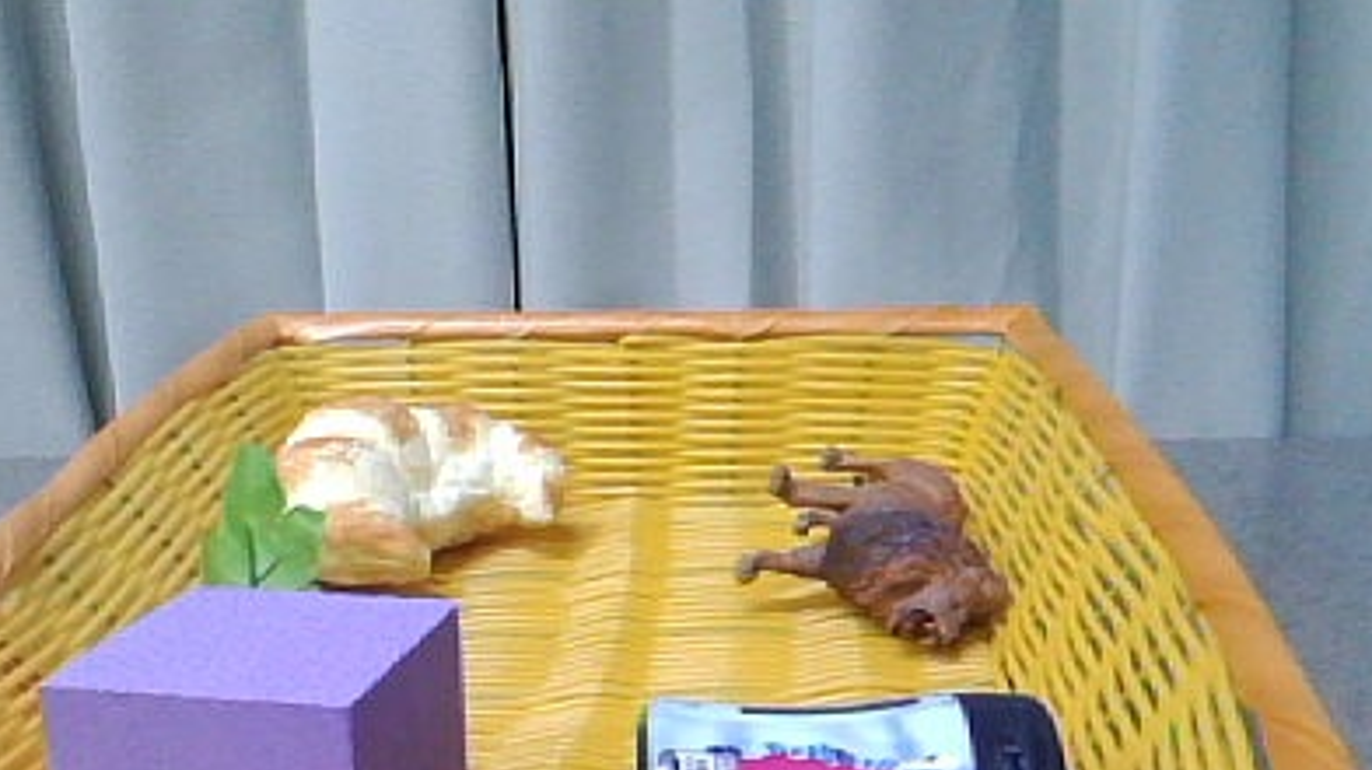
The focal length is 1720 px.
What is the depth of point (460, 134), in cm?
73.6
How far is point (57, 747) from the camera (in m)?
0.314
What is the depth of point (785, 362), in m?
0.610
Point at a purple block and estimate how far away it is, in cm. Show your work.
Position in the image: (243, 694)
Endpoints: (43, 698), (463, 698)
Size in the image = 463 - 43 = 420 px
Real size: about 8.0 cm
Distance from the camera = focal length * real size / size in the image = 1720 * 8.0 / 420 = 32.8 cm
